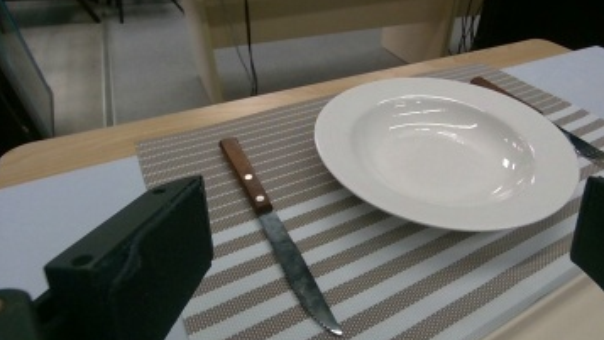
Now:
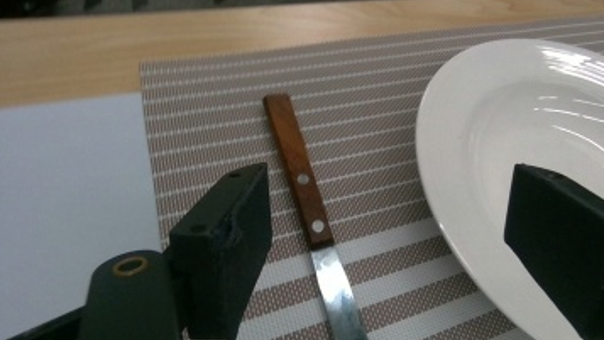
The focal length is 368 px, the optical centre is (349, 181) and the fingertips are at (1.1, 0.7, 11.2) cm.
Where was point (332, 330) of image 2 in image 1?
[276, 255]
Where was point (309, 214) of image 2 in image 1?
[254, 195]
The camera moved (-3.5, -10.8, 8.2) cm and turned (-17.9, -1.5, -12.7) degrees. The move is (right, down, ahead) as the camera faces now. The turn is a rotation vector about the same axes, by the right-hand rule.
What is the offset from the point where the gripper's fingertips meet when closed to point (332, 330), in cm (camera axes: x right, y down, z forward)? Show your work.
Match in image 1: (276, 255)
Lens distortion: small
Without the rotation = (276, 255) rotated by (17.9, 1.5, 12.7) degrees = (285, 123)
Parallax in y = 123 - 330 = -207 px
Pixels from centre = 123 - 181 = -58 px
Depth = (focal length × move down - pixels from centre × move ahead) / parallax = (368 × (-10.8) - (-58) × 8.2) / (-207) = (-3974.4 - (-475.6)) / (-207) = -3498.8 / (-207) = 16.9 cm
Right of the camera = (x - centre x) × depth / focal length = (332 - 349) × 16.9 / 368 = -0.8 cm
Down from the camera = (y - centre y) × depth / focal length = (330 - 181) × 16.9 / 368 = 6.8 cm
From the fingertips = (right, down, depth) - fingertips = (-0.8, 6.8, 16.9) - (1.1, 0.7, 11.2) = (-1.9, 6.1, 5.7) cm
Between the fingers? no
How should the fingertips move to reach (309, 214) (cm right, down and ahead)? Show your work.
Match in image 1: (254, 195)
Lens distortion: small
Without the rotation = (254, 195) rotated by (17.9, 1.5, 12.7) degrees = (272, 57)
Parallax in y = 57 - 214 = -157 px
Pixels from centre = 57 - 181 = -124 px
Depth = (focal length × move down - pixels from centre × move ahead) / parallax = (368 × (-10.8) - (-124) × 8.2) / (-157) = (-3974.4 - (-1016.8)) / (-157) = -2957.6 / (-157) = 18.8 cm
Right of the camera = (x - centre x) × depth / focal length = (309 - 349) × 18.8 / 368 = -2.0 cm
Down from the camera = (y - centre y) × depth / focal length = (214 - 181) × 18.8 / 368 = 1.7 cm
From the fingertips = (right, down, depth) - fingertips = (-2.0, 1.7, 18.8) - (1.1, 0.7, 11.2) = (-3.1, 1.0, 7.6) cm
Between the fingers? no
